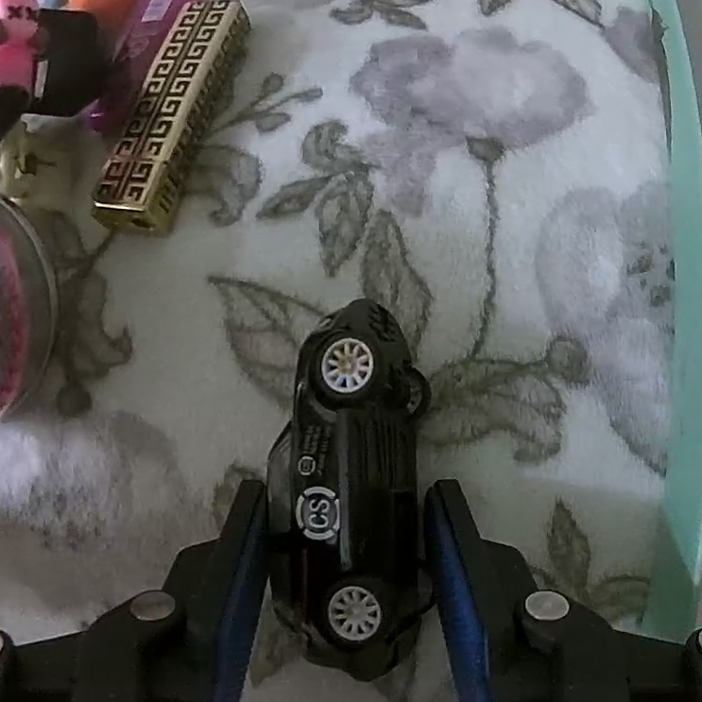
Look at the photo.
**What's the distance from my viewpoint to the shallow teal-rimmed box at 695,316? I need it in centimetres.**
~11 cm

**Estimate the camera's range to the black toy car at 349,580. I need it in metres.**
~0.10 m

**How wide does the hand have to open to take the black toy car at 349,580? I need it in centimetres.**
~3 cm

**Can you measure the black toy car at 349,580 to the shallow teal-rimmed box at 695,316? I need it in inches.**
~4 in

